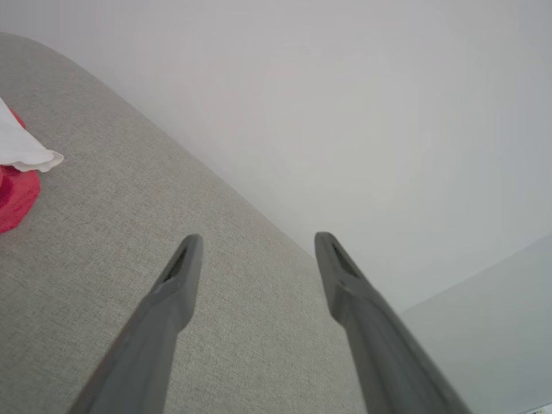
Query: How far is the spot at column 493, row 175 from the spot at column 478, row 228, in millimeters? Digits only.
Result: 146
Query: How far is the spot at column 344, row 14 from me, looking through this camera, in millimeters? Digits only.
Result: 452
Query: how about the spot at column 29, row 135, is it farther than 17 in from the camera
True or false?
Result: False
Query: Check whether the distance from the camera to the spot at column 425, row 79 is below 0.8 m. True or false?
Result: True
